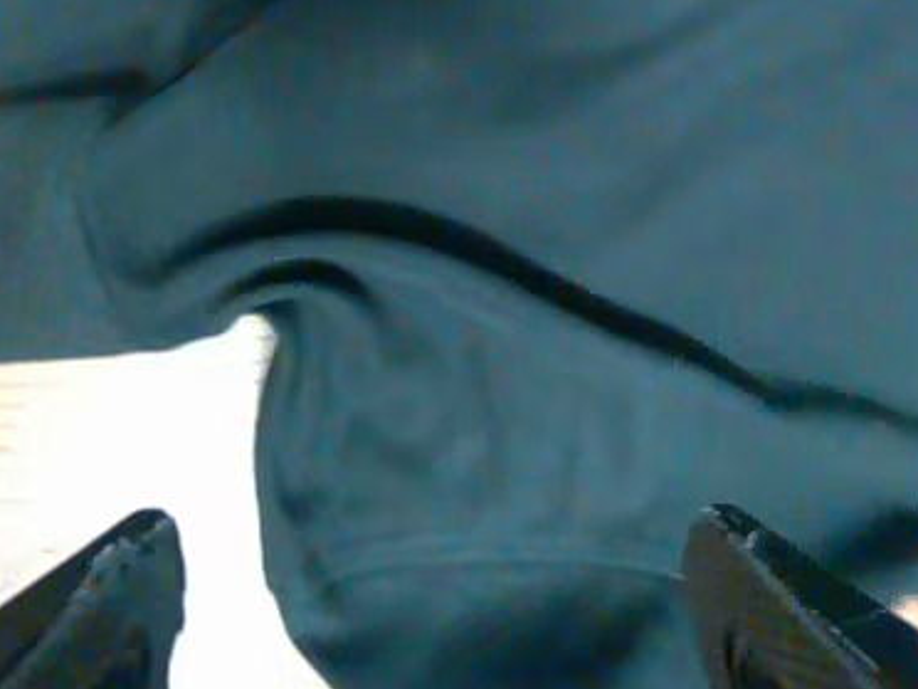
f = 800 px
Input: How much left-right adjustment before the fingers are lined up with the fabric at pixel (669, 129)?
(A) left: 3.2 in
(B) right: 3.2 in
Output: B
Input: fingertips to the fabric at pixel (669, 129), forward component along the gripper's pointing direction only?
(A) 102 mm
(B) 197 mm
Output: B
